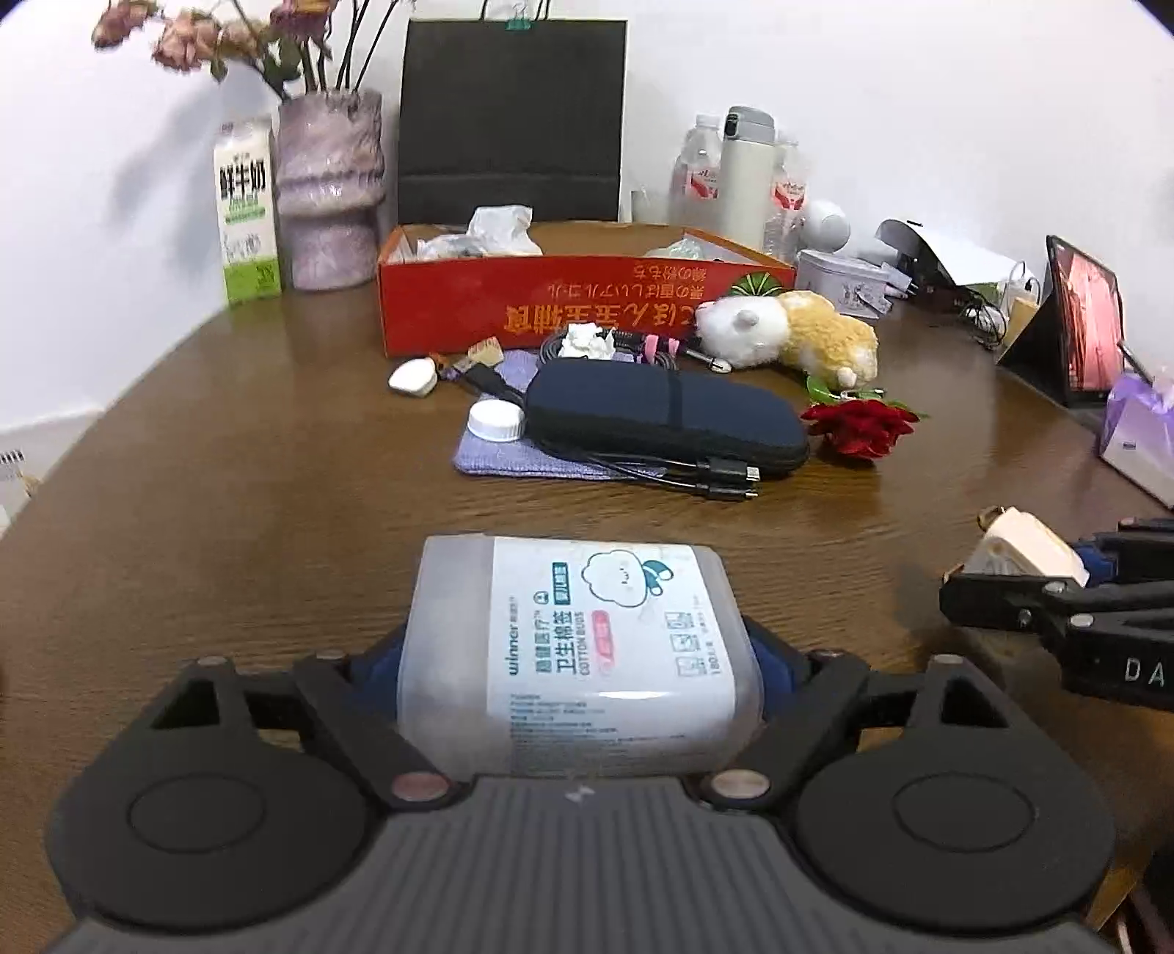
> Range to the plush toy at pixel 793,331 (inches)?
14.1 inches from the camera.
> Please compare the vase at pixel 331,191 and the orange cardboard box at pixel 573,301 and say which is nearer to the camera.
The orange cardboard box, it seems.
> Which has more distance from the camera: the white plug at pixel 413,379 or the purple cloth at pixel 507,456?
The white plug, by depth.
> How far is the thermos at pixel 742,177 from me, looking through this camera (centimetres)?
Looks like 54.3 centimetres.
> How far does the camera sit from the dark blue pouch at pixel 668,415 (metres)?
I'd say 0.246 metres.
